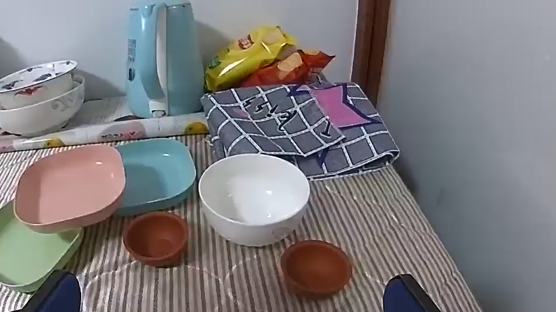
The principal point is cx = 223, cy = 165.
Hey, could you tell me where the blue kettle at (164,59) sits relative to the gripper camera? Give me x, y, z in inches, with the axes defined as x right, y down, z forward.
[-4.3, -7.2, 21.9]

